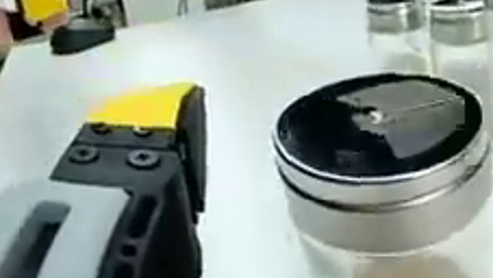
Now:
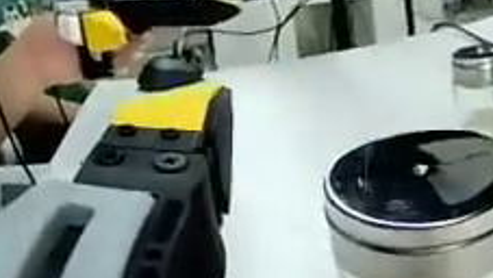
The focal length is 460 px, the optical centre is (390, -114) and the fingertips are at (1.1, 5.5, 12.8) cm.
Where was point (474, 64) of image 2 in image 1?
[390, 9]
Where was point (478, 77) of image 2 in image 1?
[395, 22]
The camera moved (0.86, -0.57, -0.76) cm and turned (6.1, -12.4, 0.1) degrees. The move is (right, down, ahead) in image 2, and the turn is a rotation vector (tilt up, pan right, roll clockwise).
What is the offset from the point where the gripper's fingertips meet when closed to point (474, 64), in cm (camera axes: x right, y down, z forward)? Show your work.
Match in image 1: (390, 9)
Lens distortion: too large to triangulate
Depth ≈ 31.7 cm
Right of the camera ≈ 6.2 cm
Down from the camera ≈ 13.1 cm
Offset = (right, down, depth) - fingertips = (6.2, 13.1, 31.7) - (1.1, 5.5, 12.8) = (5.1, 7.6, 18.9) cm
Would closing now pinch that exact spot? no
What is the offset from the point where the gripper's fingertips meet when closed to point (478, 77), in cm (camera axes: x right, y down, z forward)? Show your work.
Match in image 1: (395, 22)
Lens distortion: too large to triangulate
Depth ≈ 31.2 cm
Right of the camera ≈ 6.5 cm
Down from the camera ≈ 14.0 cm
Offset = (right, down, depth) - fingertips = (6.5, 14.0, 31.2) - (1.1, 5.5, 12.8) = (5.4, 8.5, 18.4) cm
Would closing now pinch that exact spot? no
